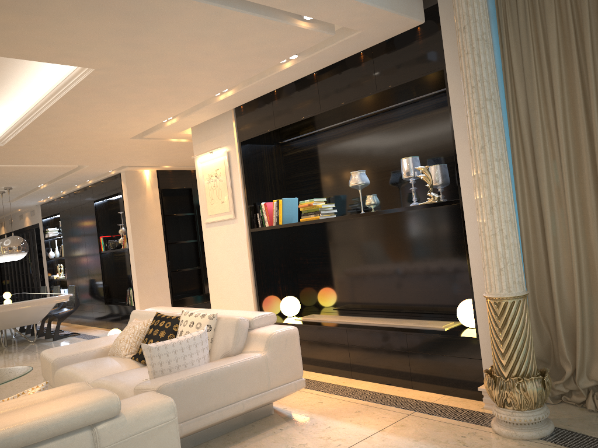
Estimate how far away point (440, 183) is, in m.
4.029
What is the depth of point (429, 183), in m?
3.846
